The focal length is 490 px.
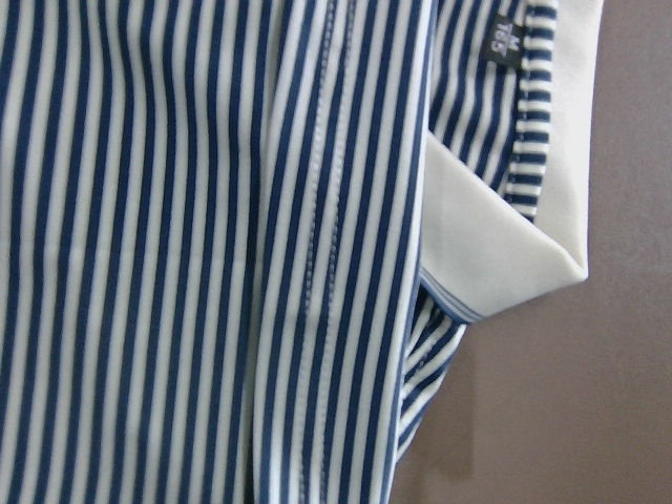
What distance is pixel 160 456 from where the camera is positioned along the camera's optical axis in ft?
0.466

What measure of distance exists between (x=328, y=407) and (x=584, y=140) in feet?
0.394

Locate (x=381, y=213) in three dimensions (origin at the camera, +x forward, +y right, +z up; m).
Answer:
(0.139, 0.013, 0.011)

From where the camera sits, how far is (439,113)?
0.155 m

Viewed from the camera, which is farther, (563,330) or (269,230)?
(563,330)

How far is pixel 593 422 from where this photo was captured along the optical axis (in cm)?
17.5

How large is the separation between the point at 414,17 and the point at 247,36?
48 millimetres

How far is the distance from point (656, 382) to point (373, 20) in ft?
0.537

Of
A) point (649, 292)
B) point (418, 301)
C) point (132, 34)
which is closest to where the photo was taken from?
point (132, 34)

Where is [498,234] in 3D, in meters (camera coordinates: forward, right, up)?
(0.151, 0.050, 0.005)

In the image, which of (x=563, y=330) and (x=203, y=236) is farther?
(x=563, y=330)

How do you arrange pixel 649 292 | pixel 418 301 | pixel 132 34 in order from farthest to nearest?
pixel 649 292 > pixel 418 301 > pixel 132 34

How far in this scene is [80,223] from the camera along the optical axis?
136 millimetres

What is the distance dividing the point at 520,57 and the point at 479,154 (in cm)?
3.4

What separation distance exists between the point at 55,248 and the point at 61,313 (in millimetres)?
18

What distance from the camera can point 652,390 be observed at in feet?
0.590

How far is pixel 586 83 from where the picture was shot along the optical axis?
161 millimetres

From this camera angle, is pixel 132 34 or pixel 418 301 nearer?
pixel 132 34

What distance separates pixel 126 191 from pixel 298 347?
0.218ft

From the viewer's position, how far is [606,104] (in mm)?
173

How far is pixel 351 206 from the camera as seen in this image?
0.454 feet

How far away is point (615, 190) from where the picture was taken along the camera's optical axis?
17.5 centimetres

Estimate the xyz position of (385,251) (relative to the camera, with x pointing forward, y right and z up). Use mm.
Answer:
(140, 14, 0)
